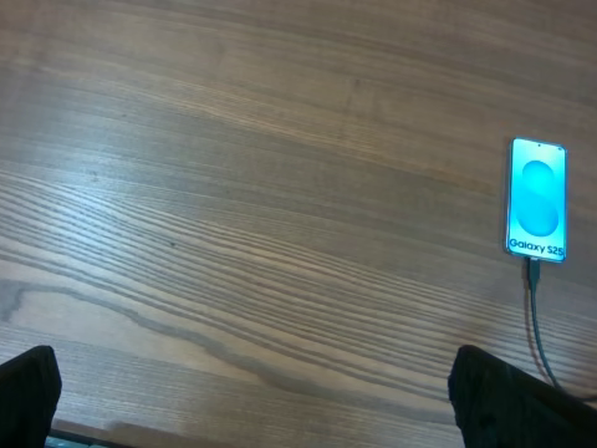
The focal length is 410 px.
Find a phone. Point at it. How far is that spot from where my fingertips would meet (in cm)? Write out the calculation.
Where the fingertips would meet: at (254, 367), depth: about 9.5 cm
Phone: at (537, 157), depth: about 48.6 cm
Forward = object depth - fingertip depth = 48.6 - 9.5 = 39.1 cm
Right of the fingertips: about 34.1 cm
Down from the fingertips: about -11.6 cm
Distance = sqrt(forward^2 + right^2 + down^2) = sqrt(39.1^2 + 34.1^2 + (-11.6)^2) = 53.2 cm
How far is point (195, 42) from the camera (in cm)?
48.7
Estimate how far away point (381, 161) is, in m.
0.472
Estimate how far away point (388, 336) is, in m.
0.430
